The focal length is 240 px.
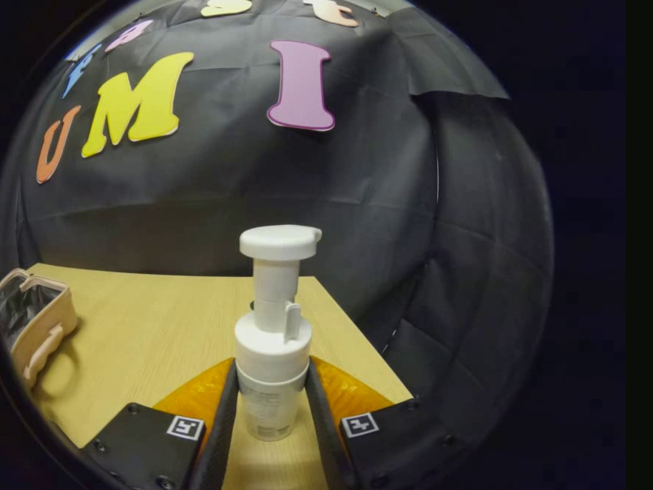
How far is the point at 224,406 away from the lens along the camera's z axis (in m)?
0.076

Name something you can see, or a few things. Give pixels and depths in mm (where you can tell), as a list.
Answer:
- white pump bottle [273, 347]: 98 mm
- suitcase [36, 325]
- table [152, 317]

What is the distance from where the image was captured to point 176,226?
0.556 metres

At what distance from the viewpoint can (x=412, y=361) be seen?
777mm

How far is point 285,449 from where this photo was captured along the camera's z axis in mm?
142

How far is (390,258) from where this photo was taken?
76.6cm

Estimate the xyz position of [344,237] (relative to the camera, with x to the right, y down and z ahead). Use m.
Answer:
(0.055, -0.027, 0.704)

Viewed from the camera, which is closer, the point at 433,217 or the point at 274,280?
the point at 274,280

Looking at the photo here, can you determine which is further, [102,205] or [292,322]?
[102,205]

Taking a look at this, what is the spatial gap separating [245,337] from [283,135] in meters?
0.623

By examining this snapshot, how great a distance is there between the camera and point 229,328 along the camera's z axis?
0.351m

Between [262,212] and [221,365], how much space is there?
1.798 ft

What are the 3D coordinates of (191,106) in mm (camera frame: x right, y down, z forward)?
(-329, -456, 491)

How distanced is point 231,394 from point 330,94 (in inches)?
30.50

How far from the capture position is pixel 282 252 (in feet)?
0.298

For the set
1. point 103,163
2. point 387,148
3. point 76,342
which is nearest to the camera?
point 76,342

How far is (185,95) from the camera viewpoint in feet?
1.566
